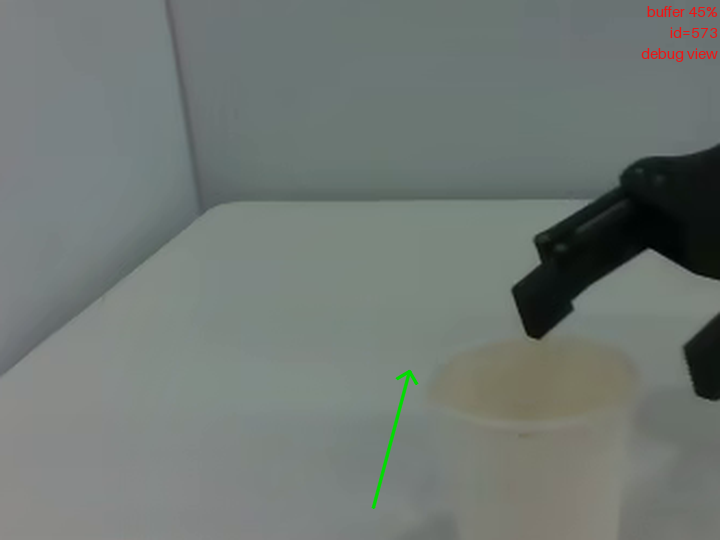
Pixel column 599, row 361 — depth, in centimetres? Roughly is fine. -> 46
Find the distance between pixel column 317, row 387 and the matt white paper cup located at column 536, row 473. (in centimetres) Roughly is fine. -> 24
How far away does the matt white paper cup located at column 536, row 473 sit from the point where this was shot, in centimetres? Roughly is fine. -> 42
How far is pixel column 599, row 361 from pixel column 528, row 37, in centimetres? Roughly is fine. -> 44
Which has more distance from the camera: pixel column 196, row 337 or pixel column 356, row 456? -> pixel column 196, row 337
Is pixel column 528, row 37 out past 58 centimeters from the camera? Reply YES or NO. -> YES.
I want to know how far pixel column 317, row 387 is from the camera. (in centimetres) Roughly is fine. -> 65
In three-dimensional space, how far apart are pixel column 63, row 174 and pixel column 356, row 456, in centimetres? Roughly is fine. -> 30
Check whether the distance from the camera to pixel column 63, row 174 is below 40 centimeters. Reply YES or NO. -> NO.
